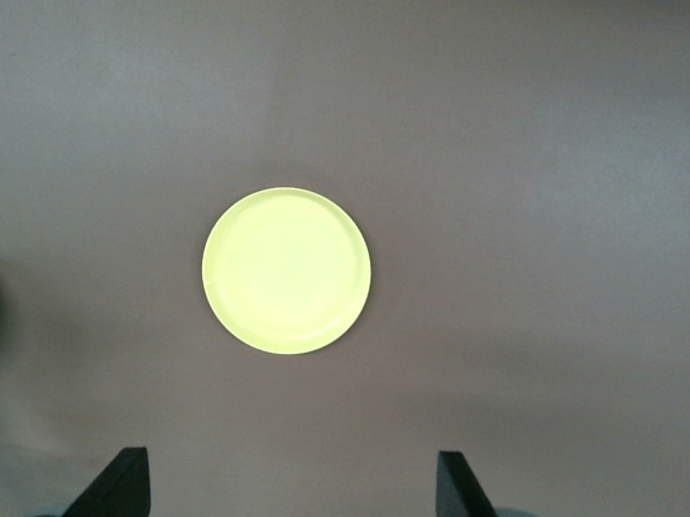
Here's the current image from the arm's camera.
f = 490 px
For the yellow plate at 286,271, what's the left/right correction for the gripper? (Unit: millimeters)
35 to the left
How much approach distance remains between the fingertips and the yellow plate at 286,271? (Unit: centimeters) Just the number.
39.2
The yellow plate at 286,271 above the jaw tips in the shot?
yes
